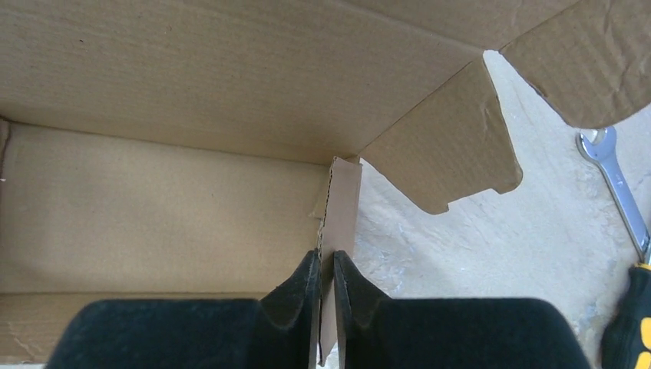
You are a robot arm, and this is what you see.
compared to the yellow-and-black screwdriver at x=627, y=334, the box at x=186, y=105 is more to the left in this shot.
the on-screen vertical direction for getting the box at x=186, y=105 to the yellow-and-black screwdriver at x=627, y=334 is down
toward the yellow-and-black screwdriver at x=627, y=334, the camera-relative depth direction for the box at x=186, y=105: farther
